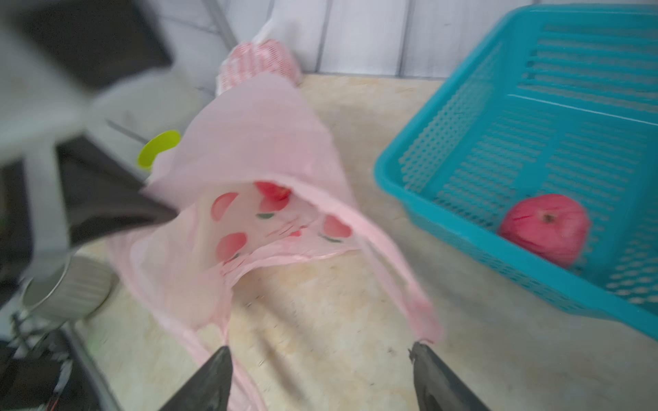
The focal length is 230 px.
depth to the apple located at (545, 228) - 207 millimetres
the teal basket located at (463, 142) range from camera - 344 millimetres
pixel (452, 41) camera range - 411 millimetres
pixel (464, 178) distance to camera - 320 millimetres
